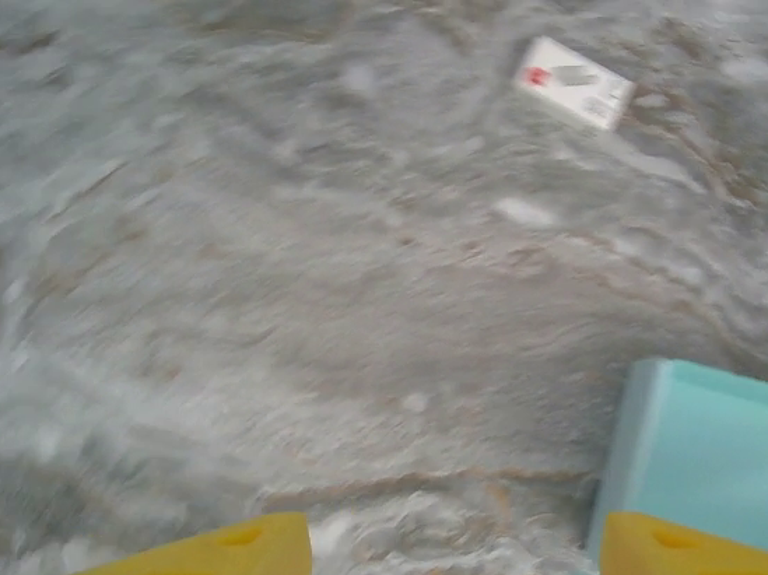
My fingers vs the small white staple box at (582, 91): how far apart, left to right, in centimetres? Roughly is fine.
7 to the right
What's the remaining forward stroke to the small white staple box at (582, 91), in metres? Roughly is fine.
0.24
